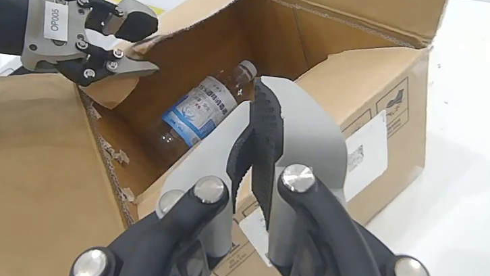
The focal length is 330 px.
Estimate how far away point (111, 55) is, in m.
0.304
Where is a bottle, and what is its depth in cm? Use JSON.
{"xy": [202, 109], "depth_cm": 36.6}
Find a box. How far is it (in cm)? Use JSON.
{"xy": [13, 191], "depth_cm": 20.5}
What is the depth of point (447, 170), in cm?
32.2
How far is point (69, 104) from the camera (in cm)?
29.6
